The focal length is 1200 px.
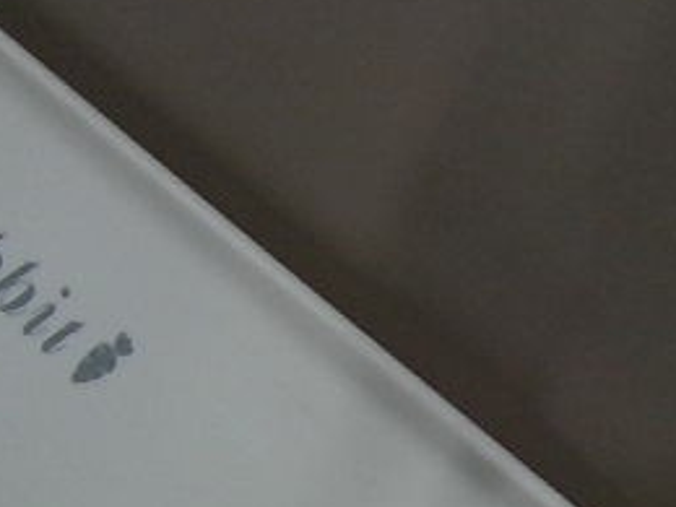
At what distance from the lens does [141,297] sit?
0.911 ft

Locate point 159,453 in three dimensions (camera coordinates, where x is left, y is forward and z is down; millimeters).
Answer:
(39, 272, 44)

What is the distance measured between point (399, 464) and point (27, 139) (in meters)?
0.117

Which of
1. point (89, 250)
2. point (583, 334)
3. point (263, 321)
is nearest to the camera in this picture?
point (583, 334)

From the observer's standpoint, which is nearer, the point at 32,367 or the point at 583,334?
the point at 583,334

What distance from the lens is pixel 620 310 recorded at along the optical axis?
0.233 m

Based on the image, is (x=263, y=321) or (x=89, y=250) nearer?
(x=263, y=321)

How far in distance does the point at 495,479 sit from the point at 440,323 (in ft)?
0.113

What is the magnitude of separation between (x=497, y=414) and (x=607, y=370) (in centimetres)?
2.4

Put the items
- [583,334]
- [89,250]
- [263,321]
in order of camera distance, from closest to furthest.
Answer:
[583,334] → [263,321] → [89,250]

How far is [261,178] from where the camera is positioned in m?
0.270

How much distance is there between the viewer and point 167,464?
0.270m

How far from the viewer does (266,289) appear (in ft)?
0.865

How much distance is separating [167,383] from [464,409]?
0.225ft

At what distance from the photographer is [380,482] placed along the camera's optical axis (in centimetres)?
24.9

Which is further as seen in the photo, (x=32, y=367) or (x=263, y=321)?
(x=32, y=367)

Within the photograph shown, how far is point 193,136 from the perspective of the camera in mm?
277

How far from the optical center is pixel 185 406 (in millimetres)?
270

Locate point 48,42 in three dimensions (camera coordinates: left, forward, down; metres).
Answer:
(0.065, 0.296, -0.048)

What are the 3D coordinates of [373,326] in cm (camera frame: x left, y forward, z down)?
(-0.7, 25.5, 1.5)

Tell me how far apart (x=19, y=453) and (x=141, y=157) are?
75mm

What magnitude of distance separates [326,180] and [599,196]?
6.0 centimetres

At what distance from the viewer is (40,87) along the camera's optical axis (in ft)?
0.962
